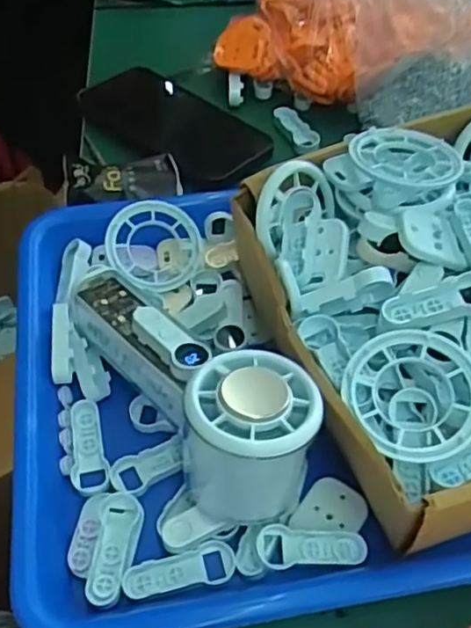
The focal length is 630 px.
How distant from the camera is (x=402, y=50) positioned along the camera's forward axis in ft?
1.433

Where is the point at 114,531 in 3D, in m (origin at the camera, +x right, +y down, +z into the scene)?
(-0.056, 0.102, 0.292)

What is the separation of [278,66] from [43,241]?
0.752 ft

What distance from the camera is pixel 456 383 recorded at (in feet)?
0.893

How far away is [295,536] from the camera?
287mm

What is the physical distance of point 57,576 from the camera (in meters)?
0.277

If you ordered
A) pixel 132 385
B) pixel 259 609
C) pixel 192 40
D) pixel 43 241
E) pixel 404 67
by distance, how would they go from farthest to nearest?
pixel 192 40, pixel 404 67, pixel 43 241, pixel 132 385, pixel 259 609

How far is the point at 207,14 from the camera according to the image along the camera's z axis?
572 millimetres

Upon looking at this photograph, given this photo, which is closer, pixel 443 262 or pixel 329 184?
pixel 443 262

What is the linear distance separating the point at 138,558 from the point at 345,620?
0.315ft

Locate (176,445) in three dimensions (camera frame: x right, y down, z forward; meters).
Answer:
(-0.030, 0.066, 0.317)

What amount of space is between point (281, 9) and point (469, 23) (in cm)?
13.9

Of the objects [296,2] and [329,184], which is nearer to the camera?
[329,184]

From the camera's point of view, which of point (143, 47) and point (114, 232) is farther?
point (143, 47)

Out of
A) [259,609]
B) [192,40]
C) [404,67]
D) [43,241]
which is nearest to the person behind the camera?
[259,609]

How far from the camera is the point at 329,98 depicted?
1.522 feet

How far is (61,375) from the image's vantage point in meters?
0.332

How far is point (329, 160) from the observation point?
13.10 inches

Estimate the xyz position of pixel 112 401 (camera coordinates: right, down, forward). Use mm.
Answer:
(-66, 47, 334)

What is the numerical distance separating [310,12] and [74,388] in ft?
1.076

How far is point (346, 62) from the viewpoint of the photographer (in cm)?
46.0

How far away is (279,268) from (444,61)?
266 millimetres

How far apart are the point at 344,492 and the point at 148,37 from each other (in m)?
0.494
